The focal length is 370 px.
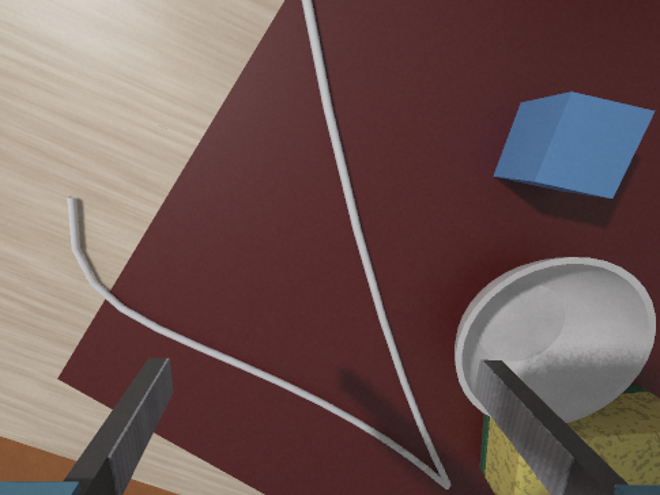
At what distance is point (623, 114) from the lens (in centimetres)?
15.8

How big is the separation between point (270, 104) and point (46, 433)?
0.24 m

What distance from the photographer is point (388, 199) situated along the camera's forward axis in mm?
192

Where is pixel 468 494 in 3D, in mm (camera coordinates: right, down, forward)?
(90, 165, 245)

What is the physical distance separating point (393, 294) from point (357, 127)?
0.09 m

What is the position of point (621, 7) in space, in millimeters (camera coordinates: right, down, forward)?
(121, -100, 181)

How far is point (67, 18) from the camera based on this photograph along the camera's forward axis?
0.525ft

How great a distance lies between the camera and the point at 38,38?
16.0cm

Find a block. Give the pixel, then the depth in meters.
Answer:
(573, 143), 0.159 meters

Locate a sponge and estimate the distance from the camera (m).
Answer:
(618,435), 0.192 m

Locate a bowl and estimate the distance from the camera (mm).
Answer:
(559, 332), 214 mm

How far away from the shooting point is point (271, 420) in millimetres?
219

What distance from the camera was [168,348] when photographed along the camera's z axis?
201 millimetres

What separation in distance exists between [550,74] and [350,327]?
15.1 centimetres

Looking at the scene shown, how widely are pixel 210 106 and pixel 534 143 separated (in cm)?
14.2

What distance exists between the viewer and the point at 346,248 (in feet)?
0.64

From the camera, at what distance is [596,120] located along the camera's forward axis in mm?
158
